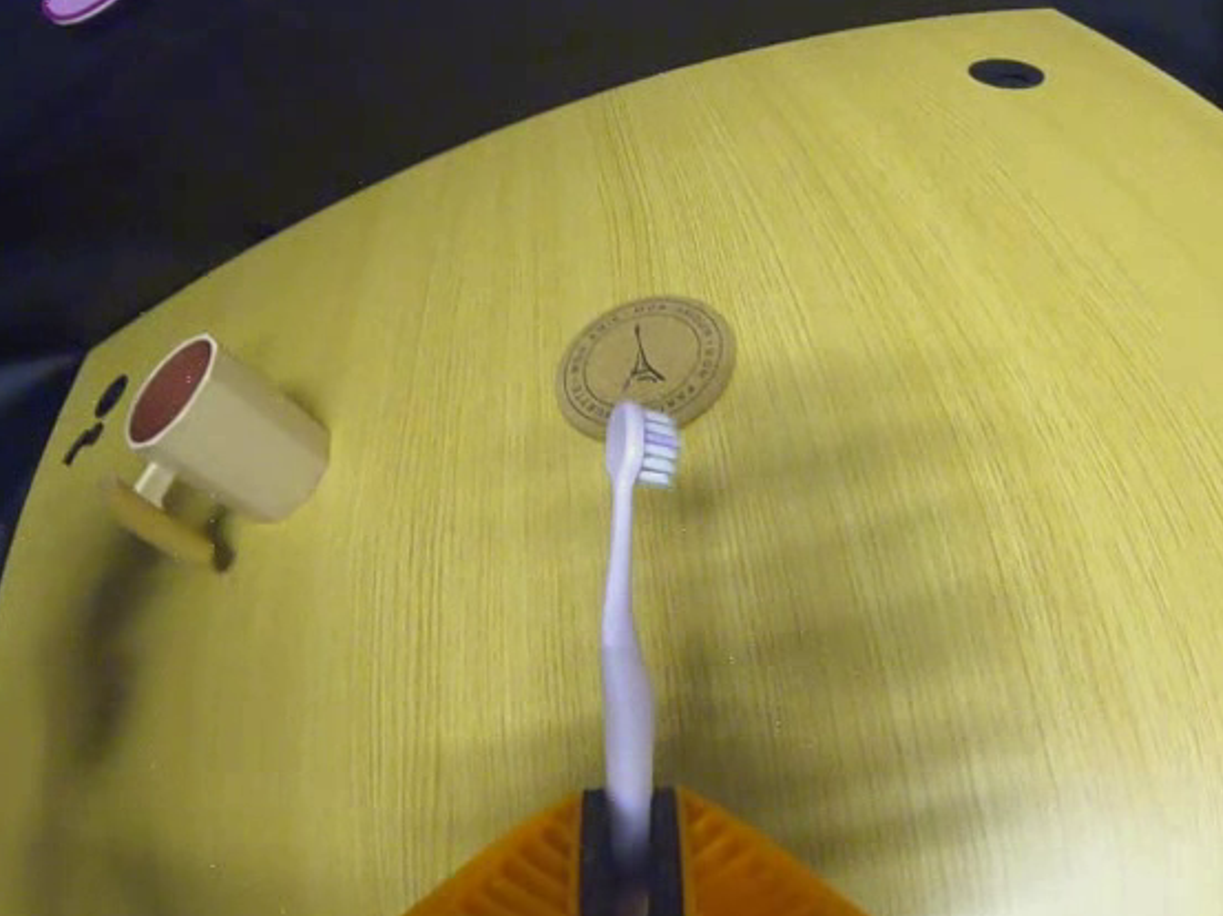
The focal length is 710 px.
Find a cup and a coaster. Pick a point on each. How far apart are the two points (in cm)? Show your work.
Cup: at (228, 441), depth ≈ 32.3 cm
Coaster: at (649, 363), depth ≈ 33.5 cm
Offset in the image plane ≈ 21.5 cm
Depth offset = 33.5 - 32.3 = 1.2 cm
Distance = √(offset in the image plane² + depth offset²) = √(21.5² + 1.2²) = 21.5 cm
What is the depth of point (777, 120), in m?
0.414
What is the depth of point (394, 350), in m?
0.416
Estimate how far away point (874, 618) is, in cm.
23.8
